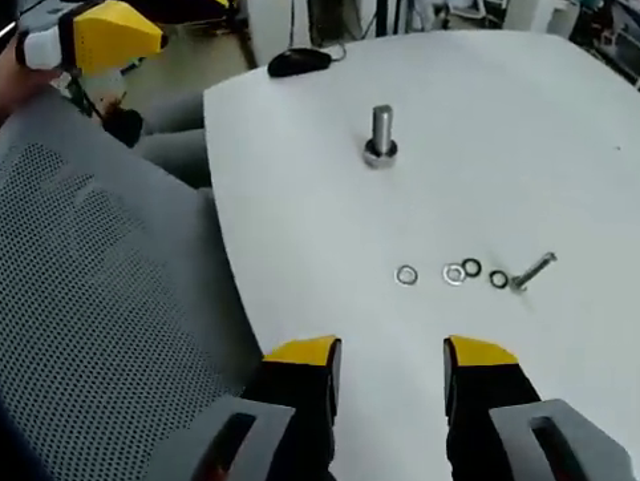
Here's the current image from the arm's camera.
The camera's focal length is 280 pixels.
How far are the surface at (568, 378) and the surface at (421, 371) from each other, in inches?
About 5.3 inches
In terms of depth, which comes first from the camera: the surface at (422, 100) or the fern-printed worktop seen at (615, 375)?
Not in the image
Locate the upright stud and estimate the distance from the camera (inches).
(381, 133), 9.8 inches
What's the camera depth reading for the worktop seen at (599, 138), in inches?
About 10.2 inches
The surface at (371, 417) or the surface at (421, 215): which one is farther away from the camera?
The surface at (421, 215)
